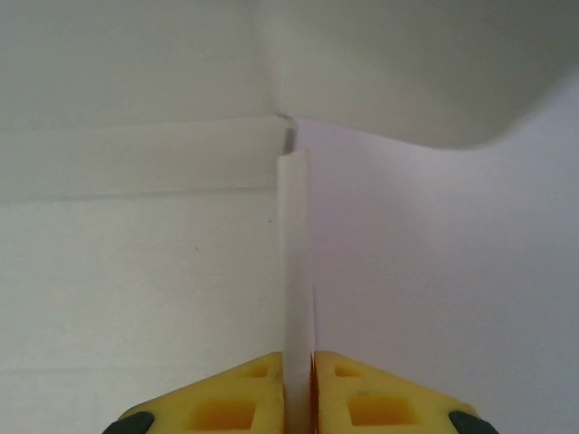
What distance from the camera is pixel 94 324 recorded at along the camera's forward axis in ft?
0.381

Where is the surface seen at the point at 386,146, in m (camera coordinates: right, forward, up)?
(0.027, 0.109, 0.020)

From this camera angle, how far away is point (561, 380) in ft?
0.325

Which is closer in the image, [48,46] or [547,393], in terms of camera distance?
[547,393]

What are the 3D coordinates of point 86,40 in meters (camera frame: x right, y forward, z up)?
(-0.062, 0.121, 0.054)

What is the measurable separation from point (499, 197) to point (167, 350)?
10.2cm

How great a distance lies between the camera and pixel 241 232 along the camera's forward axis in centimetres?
11.1

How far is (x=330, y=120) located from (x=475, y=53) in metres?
0.044

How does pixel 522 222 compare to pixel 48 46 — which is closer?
pixel 522 222

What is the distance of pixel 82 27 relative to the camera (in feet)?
0.402

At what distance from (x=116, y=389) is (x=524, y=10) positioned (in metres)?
0.157

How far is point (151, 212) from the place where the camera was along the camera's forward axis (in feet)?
0.381

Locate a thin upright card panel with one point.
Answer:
(296, 259)

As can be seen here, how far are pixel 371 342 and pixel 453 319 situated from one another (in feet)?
0.074

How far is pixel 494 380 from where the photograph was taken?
0.333 ft

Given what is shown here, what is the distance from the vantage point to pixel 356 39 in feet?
0.365

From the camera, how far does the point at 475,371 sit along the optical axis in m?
0.102
